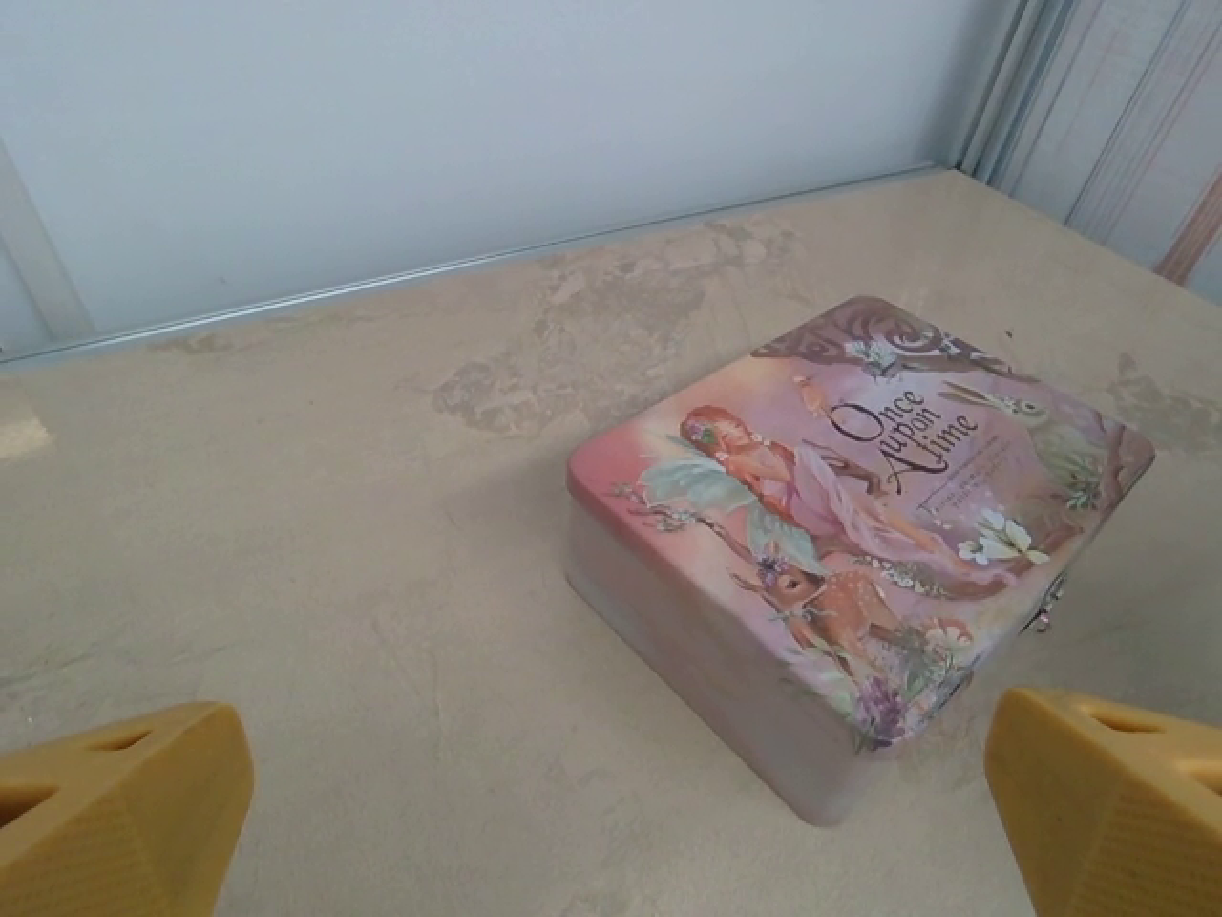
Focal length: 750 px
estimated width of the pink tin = 17.9 centimetres
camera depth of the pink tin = 31.4 centimetres
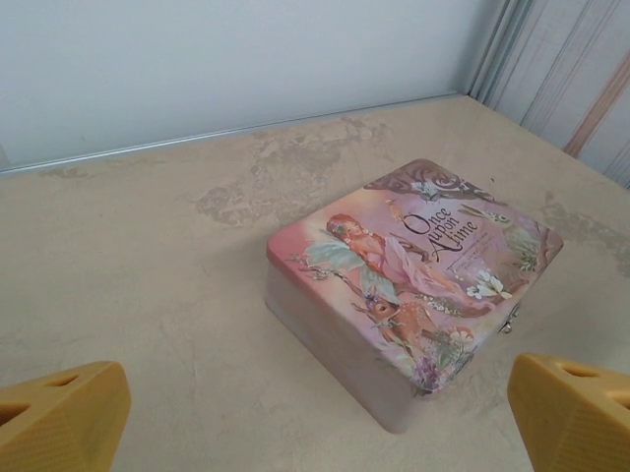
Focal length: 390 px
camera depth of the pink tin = 31.5 centimetres
